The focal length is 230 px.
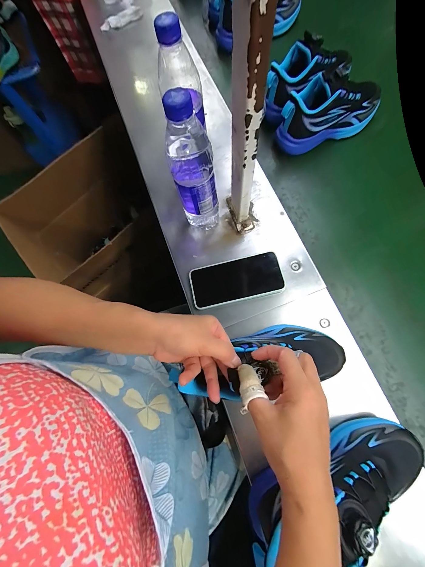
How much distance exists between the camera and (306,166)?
19.18 inches

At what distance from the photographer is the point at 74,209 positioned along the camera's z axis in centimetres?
90.3

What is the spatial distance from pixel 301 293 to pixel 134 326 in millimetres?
288

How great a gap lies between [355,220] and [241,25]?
1.295 ft

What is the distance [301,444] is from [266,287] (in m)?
0.240

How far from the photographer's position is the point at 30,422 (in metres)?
0.130

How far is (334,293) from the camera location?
0.413 m

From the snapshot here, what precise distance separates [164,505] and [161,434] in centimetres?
5.9

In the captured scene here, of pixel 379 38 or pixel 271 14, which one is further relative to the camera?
pixel 379 38

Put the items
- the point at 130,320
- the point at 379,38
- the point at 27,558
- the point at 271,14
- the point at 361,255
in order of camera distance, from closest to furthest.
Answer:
the point at 27,558 → the point at 271,14 → the point at 130,320 → the point at 361,255 → the point at 379,38

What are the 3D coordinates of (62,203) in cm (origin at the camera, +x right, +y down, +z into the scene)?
(-55.5, -29.6, 84.0)

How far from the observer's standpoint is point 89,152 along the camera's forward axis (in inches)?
30.45

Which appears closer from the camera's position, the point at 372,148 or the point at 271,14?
the point at 271,14

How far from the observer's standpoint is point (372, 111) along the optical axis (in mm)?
467

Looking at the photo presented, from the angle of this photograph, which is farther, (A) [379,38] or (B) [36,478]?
(A) [379,38]

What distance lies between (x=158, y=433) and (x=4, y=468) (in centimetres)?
13.9

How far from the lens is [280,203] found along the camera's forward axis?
451 mm

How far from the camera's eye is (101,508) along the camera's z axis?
131mm

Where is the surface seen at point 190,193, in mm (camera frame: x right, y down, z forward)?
(-32, -130, 327)

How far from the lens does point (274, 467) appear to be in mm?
188

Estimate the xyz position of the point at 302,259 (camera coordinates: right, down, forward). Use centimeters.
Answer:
(16.4, -4.3, 41.2)

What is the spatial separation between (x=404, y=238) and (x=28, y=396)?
604mm

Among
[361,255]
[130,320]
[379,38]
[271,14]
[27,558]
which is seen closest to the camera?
[27,558]
